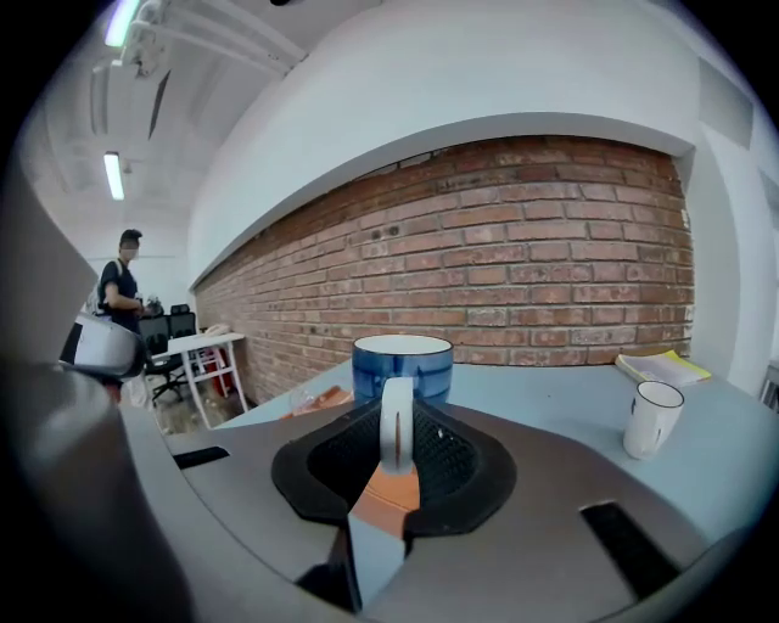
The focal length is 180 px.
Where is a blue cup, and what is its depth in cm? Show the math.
Position in the image: (380, 358)
Endpoints: (352, 369), (452, 366)
Size in the image = √((452 - 352)² + (369 - 366)²) = 100 px
True size ≈ 6.6 cm
Depth = focal length × true size / size in the image = 180 × 6.6 / 100 = 11.9 cm
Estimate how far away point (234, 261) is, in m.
1.218
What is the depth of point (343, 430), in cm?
7.0
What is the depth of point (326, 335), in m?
0.773
